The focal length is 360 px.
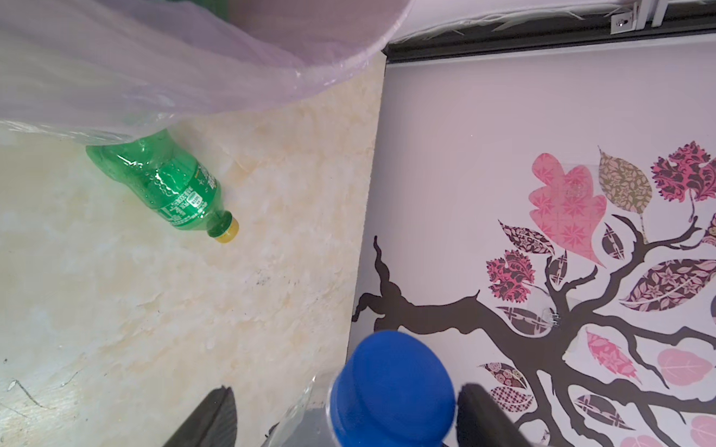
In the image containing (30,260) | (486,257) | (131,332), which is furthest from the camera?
(486,257)

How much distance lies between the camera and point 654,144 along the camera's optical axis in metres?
0.56

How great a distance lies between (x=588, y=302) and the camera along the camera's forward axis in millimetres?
601

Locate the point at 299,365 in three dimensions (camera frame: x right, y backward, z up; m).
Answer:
(-0.099, -0.617, -0.221)

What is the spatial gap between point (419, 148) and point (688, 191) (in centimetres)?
42.1

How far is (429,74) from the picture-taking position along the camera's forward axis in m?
0.74

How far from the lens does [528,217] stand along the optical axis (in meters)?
0.65

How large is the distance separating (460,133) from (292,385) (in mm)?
525

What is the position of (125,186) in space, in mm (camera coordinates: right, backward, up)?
(-224, -339, 34)

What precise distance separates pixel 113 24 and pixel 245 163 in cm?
41.1

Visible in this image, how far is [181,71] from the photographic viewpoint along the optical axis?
0.07m

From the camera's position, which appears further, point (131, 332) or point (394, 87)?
point (394, 87)

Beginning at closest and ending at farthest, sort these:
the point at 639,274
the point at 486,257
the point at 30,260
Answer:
1. the point at 30,260
2. the point at 639,274
3. the point at 486,257

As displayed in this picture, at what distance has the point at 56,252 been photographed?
30.0cm

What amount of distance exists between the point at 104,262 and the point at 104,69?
330 millimetres

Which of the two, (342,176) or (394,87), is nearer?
(342,176)

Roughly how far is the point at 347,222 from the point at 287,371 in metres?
0.26

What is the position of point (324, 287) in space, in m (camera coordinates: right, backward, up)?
(-0.060, -0.648, -0.104)

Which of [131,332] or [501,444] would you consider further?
[131,332]

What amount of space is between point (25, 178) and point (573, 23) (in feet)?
2.48

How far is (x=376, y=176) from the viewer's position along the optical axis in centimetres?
80.1

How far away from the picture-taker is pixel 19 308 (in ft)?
0.94

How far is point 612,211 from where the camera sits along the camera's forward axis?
0.59 metres
